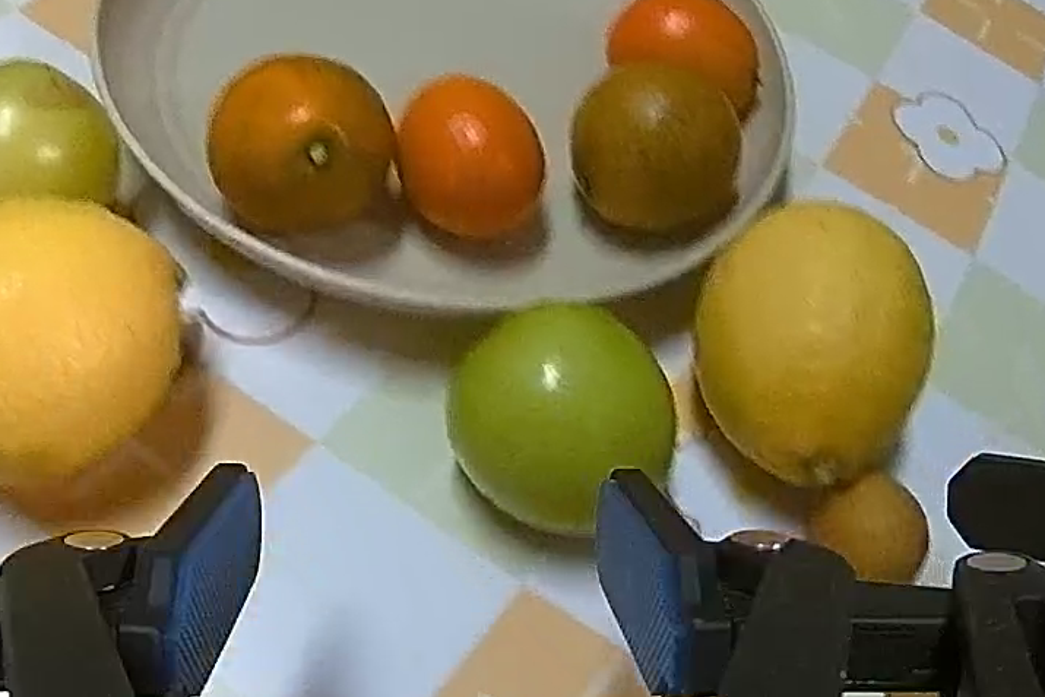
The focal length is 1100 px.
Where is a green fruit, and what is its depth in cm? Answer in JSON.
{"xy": [557, 395], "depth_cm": 21.2}
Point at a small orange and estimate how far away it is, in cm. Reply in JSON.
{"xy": [678, 25], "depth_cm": 29.8}
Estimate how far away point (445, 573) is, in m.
0.23
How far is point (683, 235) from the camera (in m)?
0.28
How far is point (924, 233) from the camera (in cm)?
31.0
